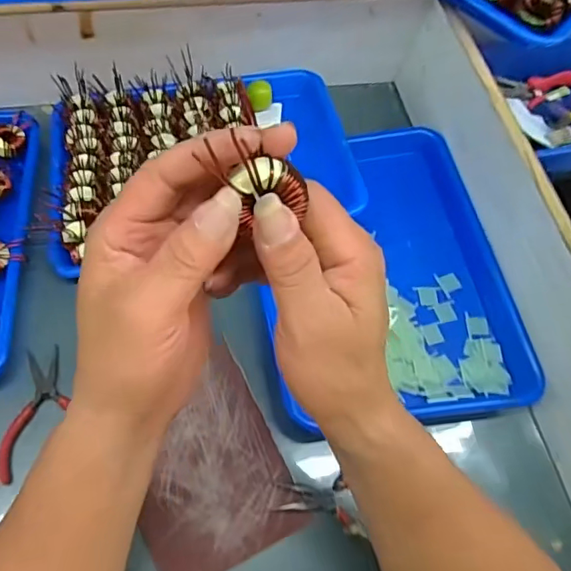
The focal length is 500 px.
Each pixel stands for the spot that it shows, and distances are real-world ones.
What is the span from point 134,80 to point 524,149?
1.372ft

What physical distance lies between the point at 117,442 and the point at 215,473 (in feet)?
0.750

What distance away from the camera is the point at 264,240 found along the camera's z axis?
22.9 centimetres

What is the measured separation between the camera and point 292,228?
232 mm

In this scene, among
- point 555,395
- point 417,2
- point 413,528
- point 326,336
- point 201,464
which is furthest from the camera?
point 417,2

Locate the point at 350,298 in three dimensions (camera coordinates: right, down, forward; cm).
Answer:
(3.0, 0.7, 24.6)

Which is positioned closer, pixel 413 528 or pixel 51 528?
pixel 51 528

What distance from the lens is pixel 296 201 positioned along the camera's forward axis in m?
0.233

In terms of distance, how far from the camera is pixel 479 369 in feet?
1.711

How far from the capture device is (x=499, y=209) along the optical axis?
545 mm

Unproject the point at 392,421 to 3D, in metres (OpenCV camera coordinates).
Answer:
(0.056, 0.074, 0.280)

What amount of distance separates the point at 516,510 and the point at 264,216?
443mm

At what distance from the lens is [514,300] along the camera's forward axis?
1.759ft

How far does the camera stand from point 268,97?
61.3cm

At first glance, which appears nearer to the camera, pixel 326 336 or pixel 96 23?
pixel 326 336

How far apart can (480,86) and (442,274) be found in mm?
198

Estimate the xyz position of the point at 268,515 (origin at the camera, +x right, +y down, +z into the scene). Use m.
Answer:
(-0.017, 0.203, 0.441)

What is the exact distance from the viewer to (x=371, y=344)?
0.817 ft

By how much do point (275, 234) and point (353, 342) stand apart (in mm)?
64

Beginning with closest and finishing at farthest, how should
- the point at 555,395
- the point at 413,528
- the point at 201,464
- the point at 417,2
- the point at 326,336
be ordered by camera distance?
1. the point at 326,336
2. the point at 413,528
3. the point at 201,464
4. the point at 555,395
5. the point at 417,2

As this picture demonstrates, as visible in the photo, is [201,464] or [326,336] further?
[201,464]

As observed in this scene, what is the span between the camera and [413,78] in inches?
26.78

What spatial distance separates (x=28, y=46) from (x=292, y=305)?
502 millimetres
